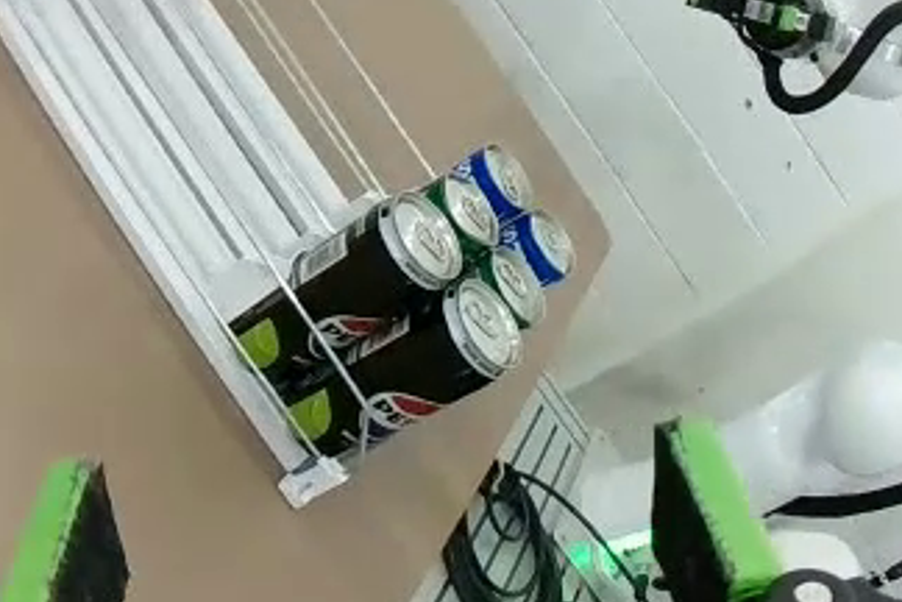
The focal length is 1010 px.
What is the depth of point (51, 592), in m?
0.107
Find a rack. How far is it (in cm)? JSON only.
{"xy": [221, 188], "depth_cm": 65.2}
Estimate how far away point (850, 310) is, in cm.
193.6
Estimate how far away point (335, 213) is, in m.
0.731
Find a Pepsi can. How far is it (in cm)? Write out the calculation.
Location: (535, 235)
Edges: (514, 218), (568, 271)
Size in pixels = √((568 − 514)² + (271 − 218)²) = 76 px
Real size ≈ 5.1 cm
Depth = focal length × real size ÷ size in pixels = 1010 × 5.1 ÷ 76 = 67.8 cm
